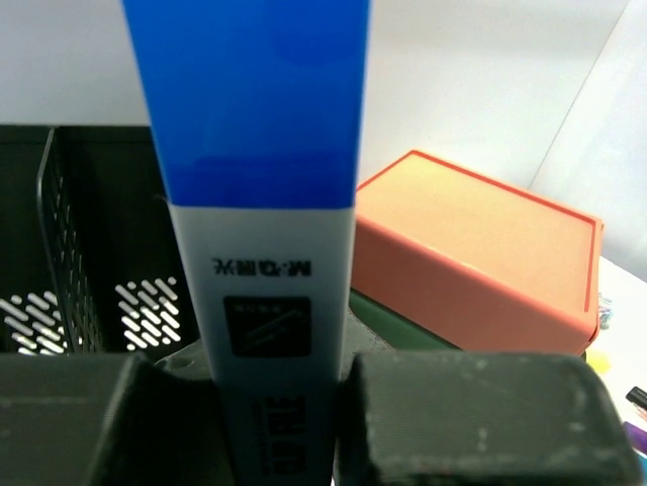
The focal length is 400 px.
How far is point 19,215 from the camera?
0.271 m

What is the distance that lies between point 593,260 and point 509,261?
78 mm

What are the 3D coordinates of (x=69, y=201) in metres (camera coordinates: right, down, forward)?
(-0.159, -0.029, 0.253)

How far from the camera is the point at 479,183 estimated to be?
1.325 ft

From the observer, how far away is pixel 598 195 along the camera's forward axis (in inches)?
31.49

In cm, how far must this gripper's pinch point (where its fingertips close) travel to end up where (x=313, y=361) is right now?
8.9

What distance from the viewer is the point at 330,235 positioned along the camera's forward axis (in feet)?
0.154

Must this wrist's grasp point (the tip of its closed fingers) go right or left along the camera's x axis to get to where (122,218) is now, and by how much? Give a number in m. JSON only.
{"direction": "left", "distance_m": 0.136}

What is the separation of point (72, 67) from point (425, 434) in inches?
16.23

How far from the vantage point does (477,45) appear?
22.54 inches

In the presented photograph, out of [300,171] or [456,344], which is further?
[456,344]

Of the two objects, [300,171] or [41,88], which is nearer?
[300,171]

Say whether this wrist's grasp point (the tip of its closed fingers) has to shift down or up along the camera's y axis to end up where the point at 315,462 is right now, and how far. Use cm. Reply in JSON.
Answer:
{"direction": "down", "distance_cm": 2.6}

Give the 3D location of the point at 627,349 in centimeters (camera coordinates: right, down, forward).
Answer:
(44.6, 14.7, 56.2)

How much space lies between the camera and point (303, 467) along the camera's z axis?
8.0cm

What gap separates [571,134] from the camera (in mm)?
820

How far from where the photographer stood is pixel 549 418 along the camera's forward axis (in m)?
0.031

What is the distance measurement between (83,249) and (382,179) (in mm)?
256

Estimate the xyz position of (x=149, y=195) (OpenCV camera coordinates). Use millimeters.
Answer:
(-122, -37, 289)

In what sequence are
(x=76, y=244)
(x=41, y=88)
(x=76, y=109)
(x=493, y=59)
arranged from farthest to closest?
(x=493, y=59), (x=76, y=109), (x=41, y=88), (x=76, y=244)

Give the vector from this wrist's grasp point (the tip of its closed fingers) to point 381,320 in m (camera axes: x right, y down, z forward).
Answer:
(0.062, 0.046, 0.192)

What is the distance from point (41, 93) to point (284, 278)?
0.391 metres

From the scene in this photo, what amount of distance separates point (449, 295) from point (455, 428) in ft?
0.919

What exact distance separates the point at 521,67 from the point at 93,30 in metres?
0.630

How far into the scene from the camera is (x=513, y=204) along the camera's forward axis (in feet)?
1.247

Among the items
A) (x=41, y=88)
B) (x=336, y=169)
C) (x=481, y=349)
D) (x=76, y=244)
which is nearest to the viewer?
(x=336, y=169)
